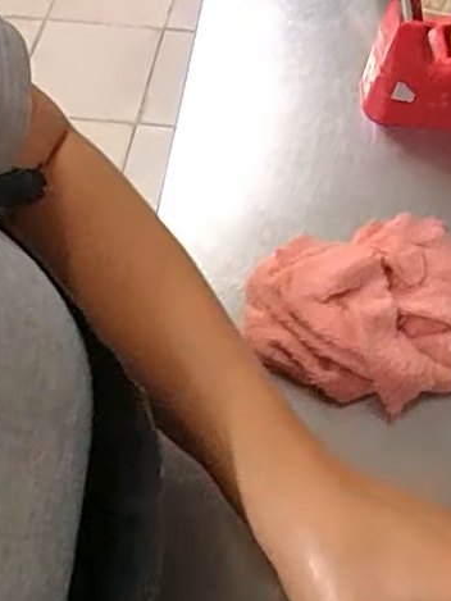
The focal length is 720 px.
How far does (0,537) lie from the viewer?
0.22 m

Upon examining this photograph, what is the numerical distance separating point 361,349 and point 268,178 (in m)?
0.17

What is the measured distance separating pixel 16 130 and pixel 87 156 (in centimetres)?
5.9

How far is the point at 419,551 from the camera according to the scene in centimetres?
28.1

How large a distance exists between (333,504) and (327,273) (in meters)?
0.20

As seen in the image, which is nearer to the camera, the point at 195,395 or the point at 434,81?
the point at 195,395

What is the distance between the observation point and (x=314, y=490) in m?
0.29

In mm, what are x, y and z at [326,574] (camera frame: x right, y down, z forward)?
(39, 101, 284)

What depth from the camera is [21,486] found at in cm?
22.6

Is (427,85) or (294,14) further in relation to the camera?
(294,14)

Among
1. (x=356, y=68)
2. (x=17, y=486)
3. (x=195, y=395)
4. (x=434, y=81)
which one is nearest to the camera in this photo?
(x=17, y=486)

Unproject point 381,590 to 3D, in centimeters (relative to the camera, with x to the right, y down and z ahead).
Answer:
(5.9, 10.5, 27.9)

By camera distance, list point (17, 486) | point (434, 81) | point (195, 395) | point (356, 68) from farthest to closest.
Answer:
1. point (356, 68)
2. point (434, 81)
3. point (195, 395)
4. point (17, 486)

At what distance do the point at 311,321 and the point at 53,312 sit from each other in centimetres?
23.2

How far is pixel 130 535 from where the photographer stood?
25.2cm

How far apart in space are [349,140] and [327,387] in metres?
0.21

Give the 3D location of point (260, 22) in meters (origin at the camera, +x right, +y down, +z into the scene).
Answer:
(0.032, -0.257, 0.632)

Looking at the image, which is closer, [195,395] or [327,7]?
[195,395]

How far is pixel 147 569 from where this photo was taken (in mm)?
249

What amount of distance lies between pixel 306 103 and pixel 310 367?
0.783 ft

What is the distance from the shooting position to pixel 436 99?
0.52 meters

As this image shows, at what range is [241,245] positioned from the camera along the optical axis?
52.4 cm

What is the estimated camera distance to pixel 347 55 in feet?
1.95
